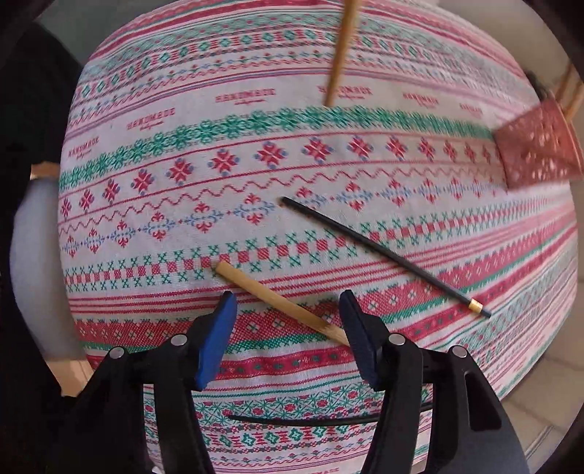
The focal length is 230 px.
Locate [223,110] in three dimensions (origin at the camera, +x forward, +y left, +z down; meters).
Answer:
(0.129, 0.044, -0.089)

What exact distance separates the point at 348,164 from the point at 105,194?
0.173m

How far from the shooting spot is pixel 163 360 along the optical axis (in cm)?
6.3

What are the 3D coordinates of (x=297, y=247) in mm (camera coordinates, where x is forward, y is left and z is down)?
(128, -5, 3)

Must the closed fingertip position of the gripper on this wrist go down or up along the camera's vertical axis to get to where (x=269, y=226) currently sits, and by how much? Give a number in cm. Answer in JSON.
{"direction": "up", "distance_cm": 4.5}

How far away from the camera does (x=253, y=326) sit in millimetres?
124

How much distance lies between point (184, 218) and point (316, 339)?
0.353ft

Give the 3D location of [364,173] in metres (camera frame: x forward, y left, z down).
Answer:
(0.133, -0.049, -0.043)

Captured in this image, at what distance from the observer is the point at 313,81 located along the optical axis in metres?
0.134

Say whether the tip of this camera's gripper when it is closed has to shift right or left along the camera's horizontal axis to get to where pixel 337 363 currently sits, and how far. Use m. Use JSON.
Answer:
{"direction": "right", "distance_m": 0.030}

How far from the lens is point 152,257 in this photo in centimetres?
12.3

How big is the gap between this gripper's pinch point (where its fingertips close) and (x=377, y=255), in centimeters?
6.1

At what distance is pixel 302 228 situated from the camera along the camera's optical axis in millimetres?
129

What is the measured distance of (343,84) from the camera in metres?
0.135

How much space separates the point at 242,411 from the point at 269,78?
23.6 cm

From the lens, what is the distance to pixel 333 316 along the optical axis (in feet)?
0.413

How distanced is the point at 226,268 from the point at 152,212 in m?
0.062

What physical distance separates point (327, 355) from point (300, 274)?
0.055m

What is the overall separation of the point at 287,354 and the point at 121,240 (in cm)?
13.1

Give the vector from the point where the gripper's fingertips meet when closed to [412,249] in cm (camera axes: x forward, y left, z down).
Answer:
(0.2, -8.1, -3.2)

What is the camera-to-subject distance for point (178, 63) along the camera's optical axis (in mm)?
129

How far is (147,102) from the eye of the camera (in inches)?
5.01
